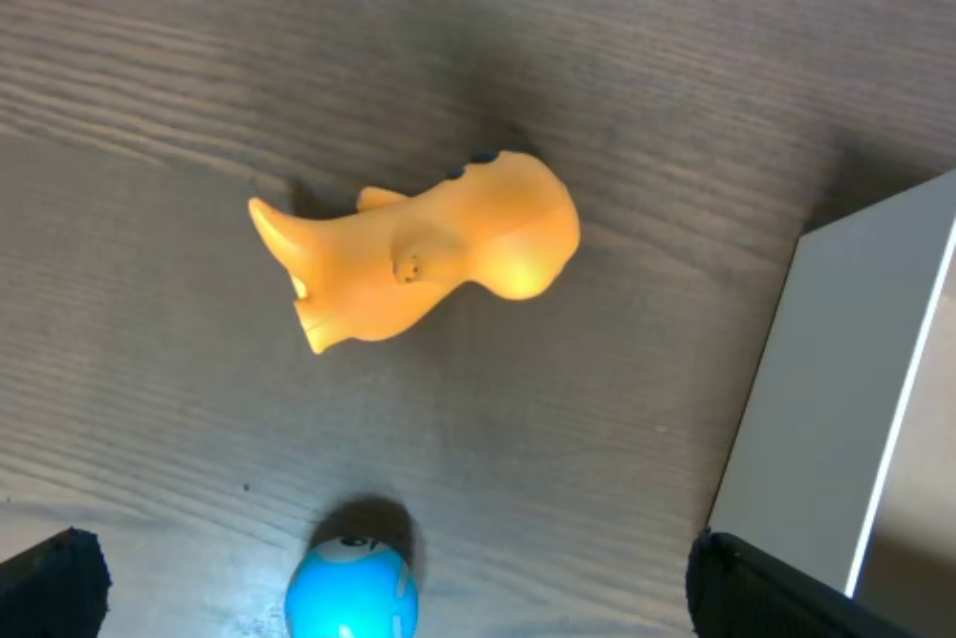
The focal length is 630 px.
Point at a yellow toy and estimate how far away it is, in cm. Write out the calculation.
Location: (485, 230)
Edges: (289, 275), (575, 210)
Span in the image = √((575 - 289)² + (275 - 210)²) = 293 px
True span ≈ 13.0 cm
Distance = focal length · true span / span in the image = 630 · 13.0 / 293 = 28.0 cm
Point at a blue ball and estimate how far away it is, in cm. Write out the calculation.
Location: (353, 594)
Edges: (286, 607), (416, 607)
Span in the image = 416 - 286 = 130 px
True span ≈ 5.5 cm
Distance = focal length · true span / span in the image = 630 · 5.5 / 130 = 26.7 cm
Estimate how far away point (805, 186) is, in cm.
33.8
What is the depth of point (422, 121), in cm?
33.8
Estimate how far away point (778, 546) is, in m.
0.263
